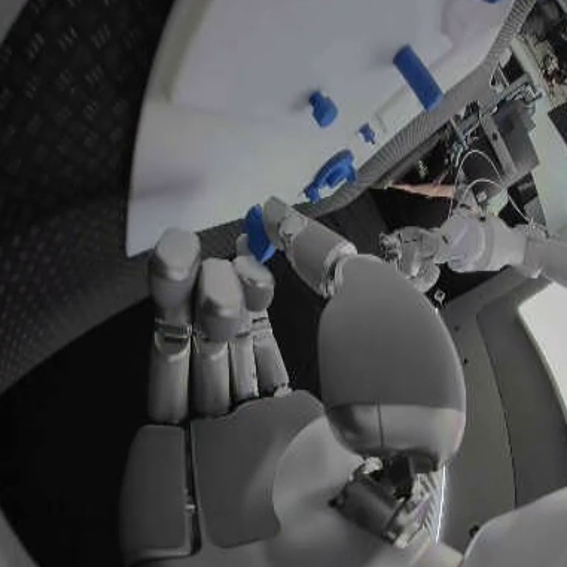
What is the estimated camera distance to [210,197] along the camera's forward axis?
0.145m

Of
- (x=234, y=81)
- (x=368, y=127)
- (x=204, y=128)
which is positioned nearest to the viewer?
(x=234, y=81)

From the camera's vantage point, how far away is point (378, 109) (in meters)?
0.171

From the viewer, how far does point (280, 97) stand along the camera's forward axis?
8.0 centimetres

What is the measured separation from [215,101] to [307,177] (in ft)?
0.649

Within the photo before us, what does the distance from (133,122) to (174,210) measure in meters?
0.068

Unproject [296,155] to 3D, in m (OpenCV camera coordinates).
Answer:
(0.012, -0.096, 0.173)

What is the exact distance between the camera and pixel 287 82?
7.3cm

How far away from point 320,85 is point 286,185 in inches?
5.44

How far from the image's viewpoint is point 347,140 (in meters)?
0.209

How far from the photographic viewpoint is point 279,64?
6.2cm

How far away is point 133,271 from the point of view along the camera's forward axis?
0.514ft

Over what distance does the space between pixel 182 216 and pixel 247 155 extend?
0.202 feet

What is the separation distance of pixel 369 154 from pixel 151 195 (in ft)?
1.152

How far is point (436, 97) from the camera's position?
79 millimetres

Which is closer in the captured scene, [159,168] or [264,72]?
[264,72]

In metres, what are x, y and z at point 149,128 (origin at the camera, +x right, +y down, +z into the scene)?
(-0.056, -0.050, 0.063)

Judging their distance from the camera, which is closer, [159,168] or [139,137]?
[139,137]

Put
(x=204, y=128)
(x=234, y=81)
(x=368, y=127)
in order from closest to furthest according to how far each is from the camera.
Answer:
(x=234, y=81) → (x=204, y=128) → (x=368, y=127)

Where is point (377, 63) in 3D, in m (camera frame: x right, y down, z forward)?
(0.056, -0.108, 0.085)

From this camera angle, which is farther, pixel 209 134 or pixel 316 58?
pixel 209 134

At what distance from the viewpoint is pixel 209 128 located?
8.6 centimetres

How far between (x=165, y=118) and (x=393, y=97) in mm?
220
